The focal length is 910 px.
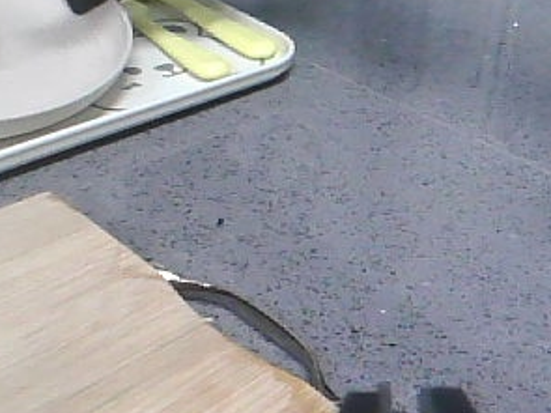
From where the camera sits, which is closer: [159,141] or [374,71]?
[159,141]

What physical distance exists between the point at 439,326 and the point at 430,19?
329mm

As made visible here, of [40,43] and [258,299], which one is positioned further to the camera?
[40,43]

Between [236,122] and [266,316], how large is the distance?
0.173 meters

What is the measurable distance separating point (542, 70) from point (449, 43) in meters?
0.067

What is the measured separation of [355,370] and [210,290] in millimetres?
69

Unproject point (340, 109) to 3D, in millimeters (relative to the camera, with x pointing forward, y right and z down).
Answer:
(520, 37, -55)

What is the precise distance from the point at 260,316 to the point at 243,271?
37 millimetres

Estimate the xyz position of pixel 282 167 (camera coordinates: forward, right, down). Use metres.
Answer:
(0.465, 0.004, -0.020)

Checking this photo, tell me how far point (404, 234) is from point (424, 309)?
5.4 cm

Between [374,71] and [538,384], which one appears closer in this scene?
[538,384]

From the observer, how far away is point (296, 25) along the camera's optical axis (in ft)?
2.031

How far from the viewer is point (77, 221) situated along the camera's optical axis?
39.5 centimetres

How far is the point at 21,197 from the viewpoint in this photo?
1.447ft

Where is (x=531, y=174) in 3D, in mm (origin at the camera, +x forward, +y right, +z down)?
(462, 132, -17)

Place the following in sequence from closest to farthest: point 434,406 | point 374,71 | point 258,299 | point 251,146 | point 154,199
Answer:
1. point 434,406
2. point 258,299
3. point 154,199
4. point 251,146
5. point 374,71

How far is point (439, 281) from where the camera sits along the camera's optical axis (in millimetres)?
388

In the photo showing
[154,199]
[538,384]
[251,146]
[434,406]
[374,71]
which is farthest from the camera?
[374,71]

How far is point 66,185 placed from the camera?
0.449 metres

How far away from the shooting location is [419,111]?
20.47 inches

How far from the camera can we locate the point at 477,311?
1.214 ft

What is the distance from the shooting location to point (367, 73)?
561mm

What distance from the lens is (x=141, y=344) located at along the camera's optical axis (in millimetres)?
331
